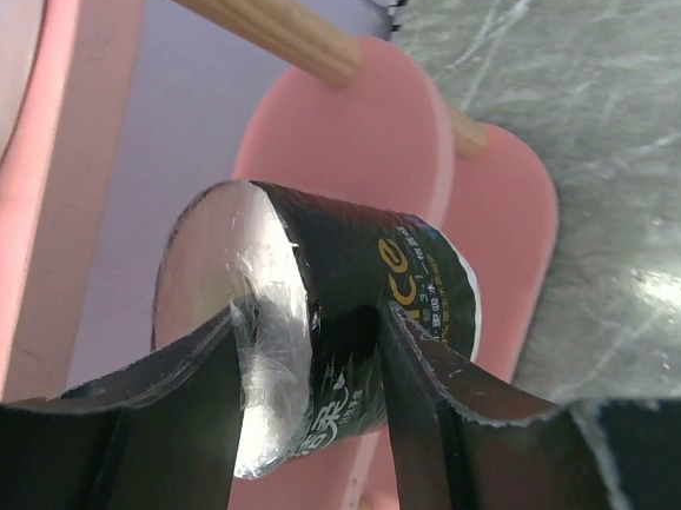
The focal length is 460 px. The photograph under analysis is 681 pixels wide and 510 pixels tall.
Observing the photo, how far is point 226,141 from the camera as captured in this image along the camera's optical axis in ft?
1.381

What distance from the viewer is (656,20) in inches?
13.52

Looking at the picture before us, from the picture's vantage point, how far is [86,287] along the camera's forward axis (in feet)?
0.411

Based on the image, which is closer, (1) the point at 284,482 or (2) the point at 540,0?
(1) the point at 284,482

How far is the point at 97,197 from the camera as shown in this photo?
0.396 feet

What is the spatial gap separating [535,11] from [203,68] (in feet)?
0.977

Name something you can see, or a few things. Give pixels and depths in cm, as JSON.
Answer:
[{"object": "black-wrapped roll", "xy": [356, 284], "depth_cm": 12.9}]

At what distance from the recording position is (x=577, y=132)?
37.3 cm

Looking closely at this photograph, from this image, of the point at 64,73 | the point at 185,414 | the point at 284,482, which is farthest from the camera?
the point at 284,482

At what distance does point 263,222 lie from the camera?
0.123m

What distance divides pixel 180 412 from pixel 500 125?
407mm

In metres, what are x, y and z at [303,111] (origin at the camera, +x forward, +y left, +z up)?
(0.304, 0.025, 0.095)

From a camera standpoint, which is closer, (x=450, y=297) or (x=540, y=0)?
(x=450, y=297)

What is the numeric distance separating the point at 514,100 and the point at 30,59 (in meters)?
0.384

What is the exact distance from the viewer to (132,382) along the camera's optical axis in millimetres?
79

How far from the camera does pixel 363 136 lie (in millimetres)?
266

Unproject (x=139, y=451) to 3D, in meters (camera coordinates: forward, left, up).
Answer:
(0.063, 0.028, -0.027)

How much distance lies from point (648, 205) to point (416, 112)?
21.0 cm
